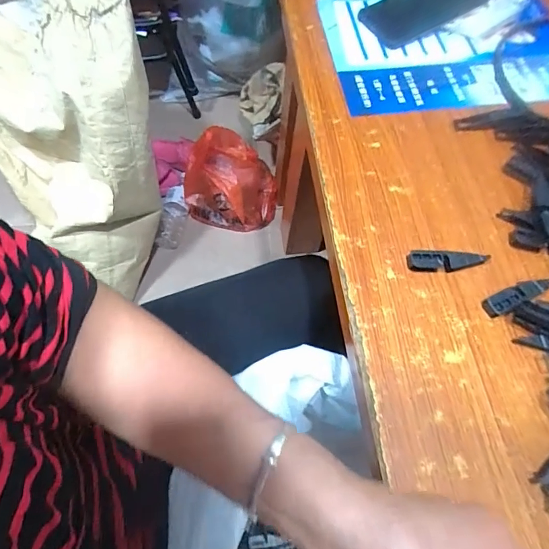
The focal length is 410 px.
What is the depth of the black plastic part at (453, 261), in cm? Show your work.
Edges: (406, 258), (489, 260)
Real size ≈ 7.1 cm
Size in pixels = √((489 − 406)² + (260 − 258)²) = 83 px
Depth = focal length × real size ÷ size in pixels = 410 × 7.1 ÷ 83 = 35.1 cm
